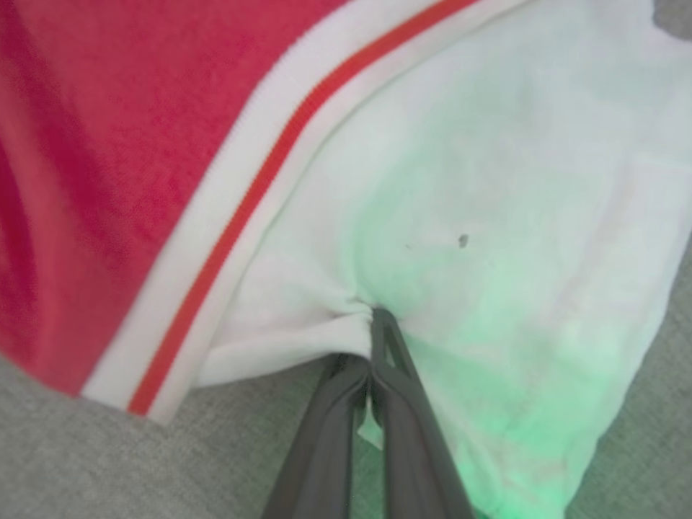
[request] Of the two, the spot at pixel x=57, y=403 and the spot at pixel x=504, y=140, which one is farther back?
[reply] spot at pixel x=504, y=140
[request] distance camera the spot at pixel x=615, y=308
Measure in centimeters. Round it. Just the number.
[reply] 10
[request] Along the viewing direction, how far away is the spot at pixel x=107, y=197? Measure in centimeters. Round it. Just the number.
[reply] 9
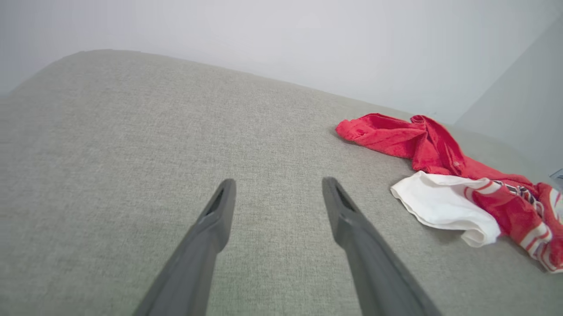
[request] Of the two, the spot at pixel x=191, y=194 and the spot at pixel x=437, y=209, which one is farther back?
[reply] spot at pixel x=437, y=209
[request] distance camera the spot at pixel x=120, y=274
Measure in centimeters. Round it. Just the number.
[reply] 15
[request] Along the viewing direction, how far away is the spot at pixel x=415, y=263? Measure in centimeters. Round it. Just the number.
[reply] 21
